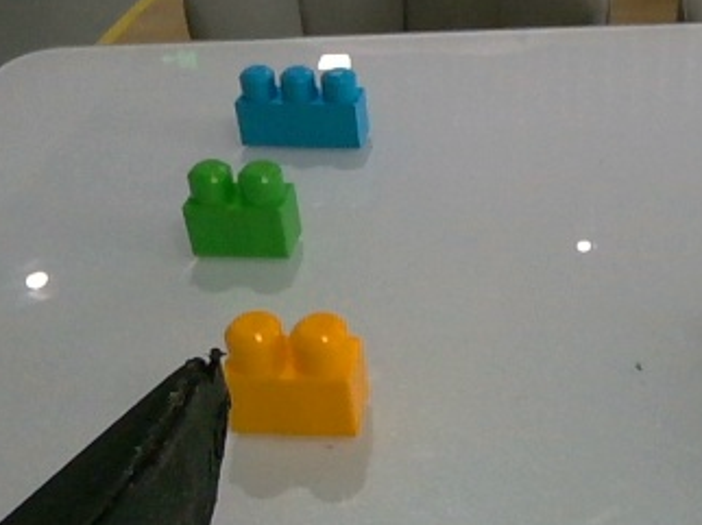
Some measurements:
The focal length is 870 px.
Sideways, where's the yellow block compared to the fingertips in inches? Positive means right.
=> -3.7
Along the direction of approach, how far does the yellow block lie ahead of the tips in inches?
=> 8.9
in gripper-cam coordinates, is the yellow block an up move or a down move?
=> down
